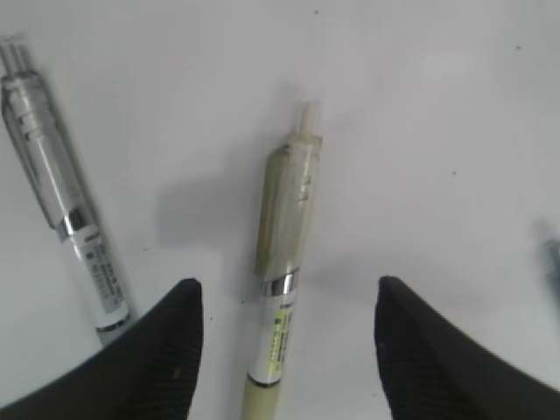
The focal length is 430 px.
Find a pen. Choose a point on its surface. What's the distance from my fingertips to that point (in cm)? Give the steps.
Where the fingertips would meet: pixel (288, 309), depth ≈ 12.0 cm
Pen: pixel (30, 120), depth ≈ 13.4 cm
Ahead = object depth − fingertip depth = 13.4 − 12.0 = 1.4 cm
Right of the fingertips ≈ -8.0 cm
Down from the fingertips ≈ -5.5 cm
Distance = √(ahead² + right² + down²) = √(1.4² + (-8.0)² + (-5.5)²) = 9.8 cm
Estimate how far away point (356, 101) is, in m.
0.131
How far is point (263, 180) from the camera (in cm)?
13.9
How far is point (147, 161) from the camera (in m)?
0.140
